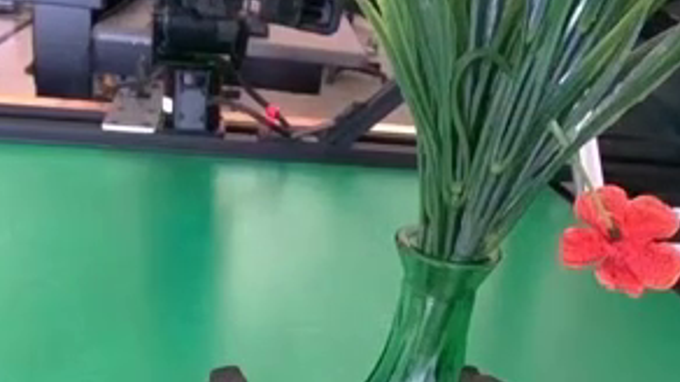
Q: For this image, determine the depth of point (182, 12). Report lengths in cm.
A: Roughly 66.9 cm from the viewpoint.
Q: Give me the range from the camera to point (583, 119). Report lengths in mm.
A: Around 241 mm.
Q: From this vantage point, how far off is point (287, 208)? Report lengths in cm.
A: Around 62.3 cm.
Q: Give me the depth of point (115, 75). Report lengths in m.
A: Somewhere near 0.989 m.
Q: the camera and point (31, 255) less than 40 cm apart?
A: No.
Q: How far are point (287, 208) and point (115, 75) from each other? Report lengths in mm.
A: approx 474 mm
